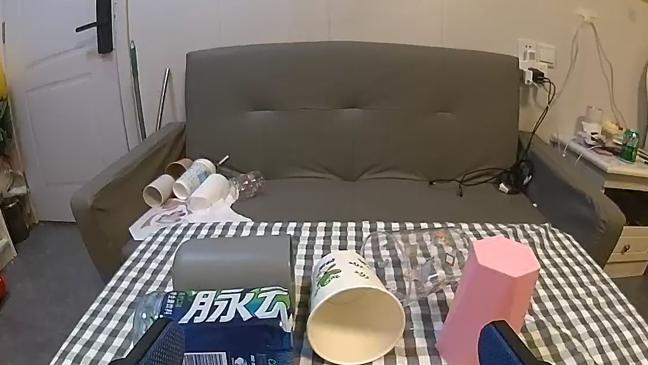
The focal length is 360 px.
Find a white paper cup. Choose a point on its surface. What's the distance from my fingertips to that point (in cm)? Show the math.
Where the fingertips would meet: at (329, 313), depth ~ 13.1 cm
White paper cup: at (353, 314), depth ~ 27.7 cm
Ahead = object depth - fingertip depth = 27.7 - 13.1 = 14.6 cm
Right of the fingertips ~ 1.8 cm
Down from the fingertips ~ 4.0 cm
Total distance = sqrt(ahead**2 + right**2 + down**2) = sqrt(14.6**2 + 1.8**2 + 4.0**2) = 15.2 cm
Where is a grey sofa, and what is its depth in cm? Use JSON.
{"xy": [356, 146], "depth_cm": 115.2}
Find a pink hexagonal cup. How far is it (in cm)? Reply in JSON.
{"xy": [490, 298], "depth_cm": 22.2}
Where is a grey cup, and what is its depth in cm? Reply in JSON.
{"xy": [233, 260], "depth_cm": 28.2}
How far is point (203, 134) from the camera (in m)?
1.18
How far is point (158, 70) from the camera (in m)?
1.21
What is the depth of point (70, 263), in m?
1.27
